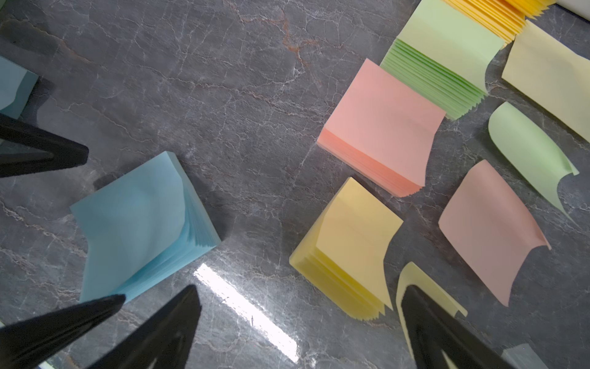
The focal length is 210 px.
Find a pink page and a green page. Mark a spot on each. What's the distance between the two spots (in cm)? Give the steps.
Pink page: pixel (488, 226), depth ≈ 16.7 cm
Green page: pixel (449, 37), depth ≈ 17.9 cm
Difference in the image plane ≈ 15.1 cm
Depth difference = 17.9 − 16.7 = 1.2 cm
Straight-line distance = √(difference in the image plane² + depth difference²) = √(15.1² + 1.2²) = 15.1 cm
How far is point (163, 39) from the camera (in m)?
0.183
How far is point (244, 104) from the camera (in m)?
0.178
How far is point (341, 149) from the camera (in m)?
0.158
